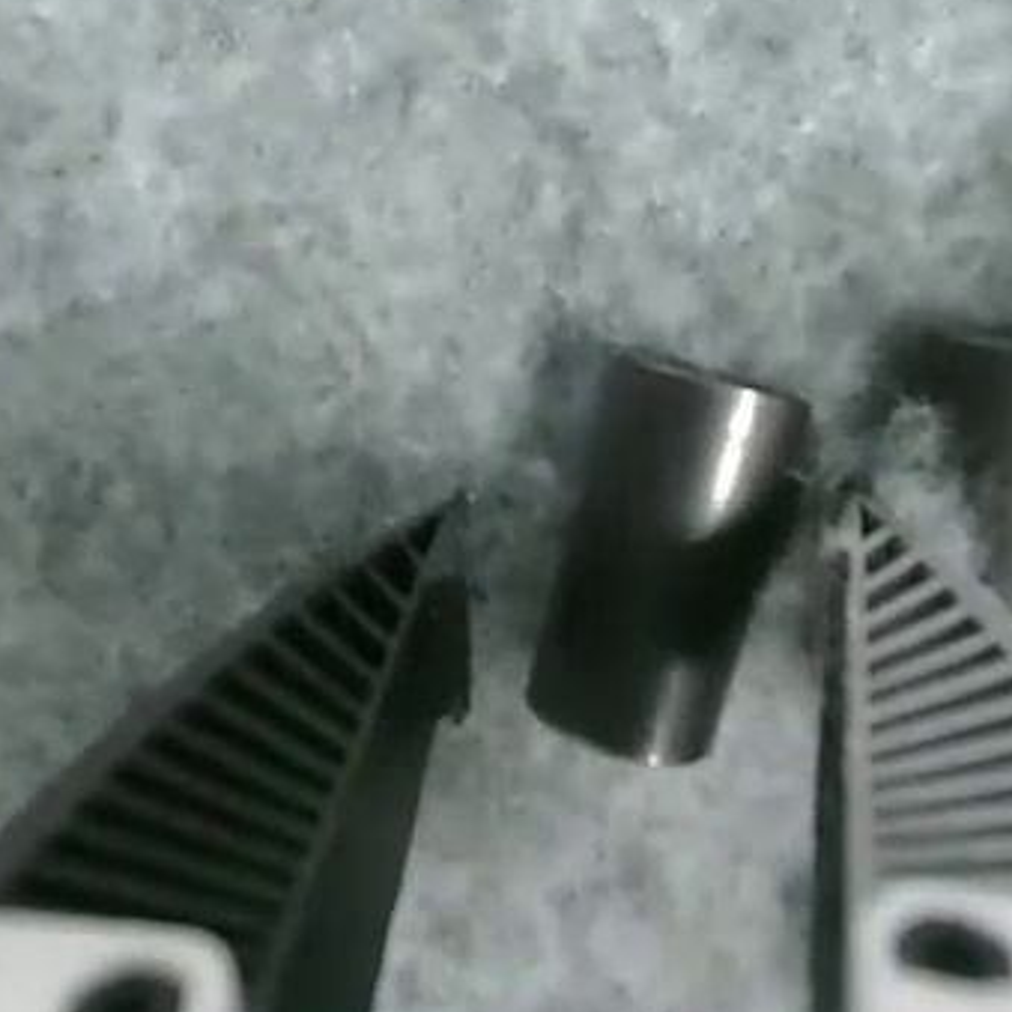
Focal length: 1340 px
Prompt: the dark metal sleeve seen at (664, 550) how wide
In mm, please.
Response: 19 millimeters

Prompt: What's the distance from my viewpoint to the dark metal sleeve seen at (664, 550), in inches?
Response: 4.8 inches

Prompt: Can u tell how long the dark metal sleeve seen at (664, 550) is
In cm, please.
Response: 3.6 centimeters

